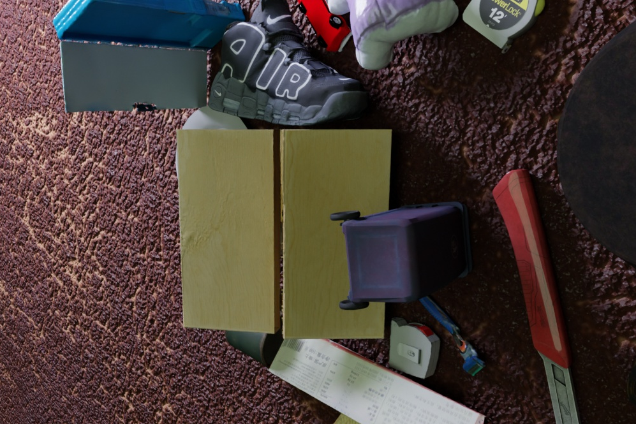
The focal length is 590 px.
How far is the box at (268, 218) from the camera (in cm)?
70.3
